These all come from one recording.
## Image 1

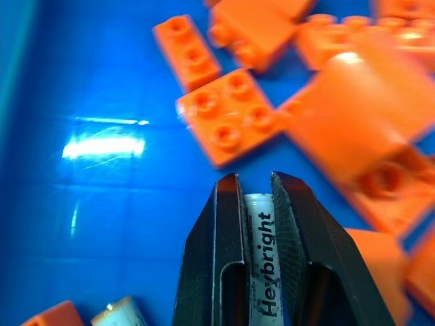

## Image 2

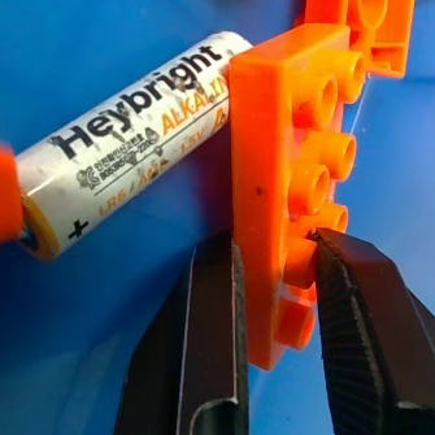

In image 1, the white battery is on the left.
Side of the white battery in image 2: left.
